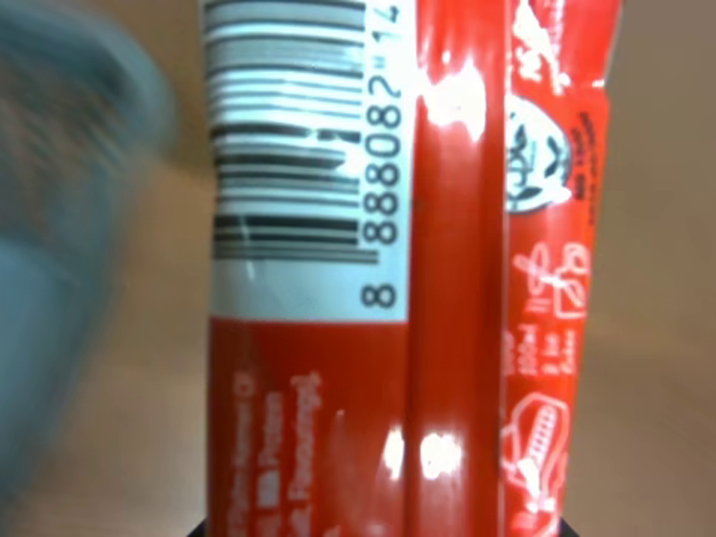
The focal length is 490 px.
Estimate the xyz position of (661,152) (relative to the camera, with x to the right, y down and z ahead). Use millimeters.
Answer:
(317, -121, 495)

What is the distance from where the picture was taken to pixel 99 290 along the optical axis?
473 mm

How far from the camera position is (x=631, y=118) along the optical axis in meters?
0.470

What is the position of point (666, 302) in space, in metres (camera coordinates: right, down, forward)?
(0.443, 0.048, 0.681)

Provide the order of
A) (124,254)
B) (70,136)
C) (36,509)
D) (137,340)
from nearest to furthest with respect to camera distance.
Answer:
1. (70,136)
2. (36,509)
3. (137,340)
4. (124,254)

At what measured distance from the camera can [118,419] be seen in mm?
445

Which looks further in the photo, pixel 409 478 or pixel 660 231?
pixel 660 231

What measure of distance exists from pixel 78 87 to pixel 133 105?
3.5cm

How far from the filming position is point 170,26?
0.471 metres

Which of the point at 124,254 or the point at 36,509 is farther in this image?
the point at 124,254

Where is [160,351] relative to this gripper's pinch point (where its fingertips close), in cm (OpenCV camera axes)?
(-20.0, 4.9, 39.5)

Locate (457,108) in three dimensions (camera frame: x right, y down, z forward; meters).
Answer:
(0.013, -0.021, 0.064)

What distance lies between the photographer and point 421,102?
6.3cm

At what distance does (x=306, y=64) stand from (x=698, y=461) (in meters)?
0.809

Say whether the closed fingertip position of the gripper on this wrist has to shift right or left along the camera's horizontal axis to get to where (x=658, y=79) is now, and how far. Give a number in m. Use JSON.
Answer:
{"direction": "right", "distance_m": 0.275}

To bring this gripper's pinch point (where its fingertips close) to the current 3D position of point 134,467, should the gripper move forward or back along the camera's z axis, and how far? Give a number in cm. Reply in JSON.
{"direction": "forward", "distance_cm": 33.5}

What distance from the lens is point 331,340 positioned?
60 mm

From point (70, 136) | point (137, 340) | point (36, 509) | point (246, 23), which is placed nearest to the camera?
point (246, 23)

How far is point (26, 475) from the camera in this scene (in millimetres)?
397

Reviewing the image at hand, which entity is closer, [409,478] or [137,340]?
[409,478]

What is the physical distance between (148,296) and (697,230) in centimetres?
63.9

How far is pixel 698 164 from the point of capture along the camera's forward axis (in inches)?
19.66

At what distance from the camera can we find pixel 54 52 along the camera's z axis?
0.296 m

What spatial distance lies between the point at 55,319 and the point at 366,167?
0.475 meters

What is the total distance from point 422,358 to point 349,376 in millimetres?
11

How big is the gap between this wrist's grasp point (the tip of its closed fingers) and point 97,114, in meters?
0.321

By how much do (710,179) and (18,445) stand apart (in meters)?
0.707
